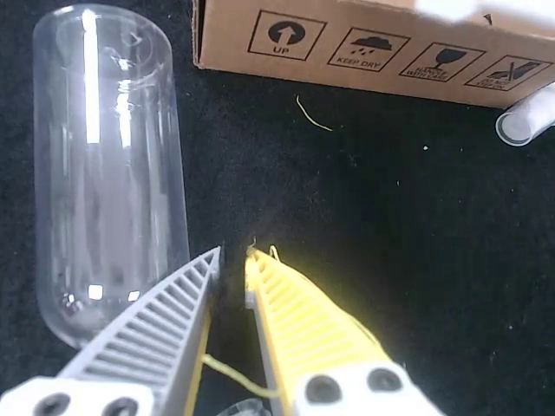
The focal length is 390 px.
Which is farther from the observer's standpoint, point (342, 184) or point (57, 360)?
point (342, 184)

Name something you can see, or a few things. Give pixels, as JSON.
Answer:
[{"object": "uncapped clear bottle", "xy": [108, 172]}]

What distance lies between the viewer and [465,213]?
174mm

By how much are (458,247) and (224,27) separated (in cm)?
12.9

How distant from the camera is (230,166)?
0.157 m

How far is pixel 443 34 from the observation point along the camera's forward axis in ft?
0.455

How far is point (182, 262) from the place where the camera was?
13.8 centimetres

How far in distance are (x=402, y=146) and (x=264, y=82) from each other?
0.221 feet

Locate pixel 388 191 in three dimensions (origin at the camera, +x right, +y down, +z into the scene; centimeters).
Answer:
(5.1, -0.5, 16.8)

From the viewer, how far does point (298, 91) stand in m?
0.172

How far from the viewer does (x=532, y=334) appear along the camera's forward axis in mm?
165

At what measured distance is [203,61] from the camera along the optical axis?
15.6 cm

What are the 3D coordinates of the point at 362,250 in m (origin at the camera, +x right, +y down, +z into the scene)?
(0.038, 0.019, 0.159)

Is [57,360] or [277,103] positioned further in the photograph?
[277,103]

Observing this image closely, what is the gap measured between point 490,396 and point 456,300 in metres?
0.038

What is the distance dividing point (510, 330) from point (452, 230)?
47mm

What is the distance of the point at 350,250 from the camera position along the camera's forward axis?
0.158 metres

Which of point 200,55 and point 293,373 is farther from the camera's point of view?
point 200,55
